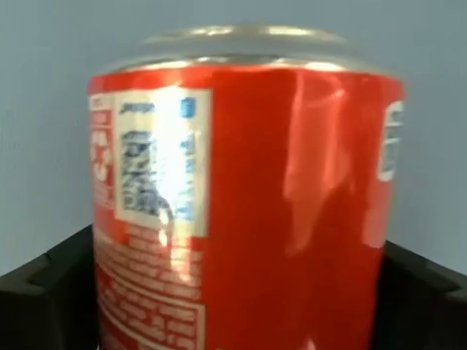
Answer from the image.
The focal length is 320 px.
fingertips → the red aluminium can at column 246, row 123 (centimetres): 6.2
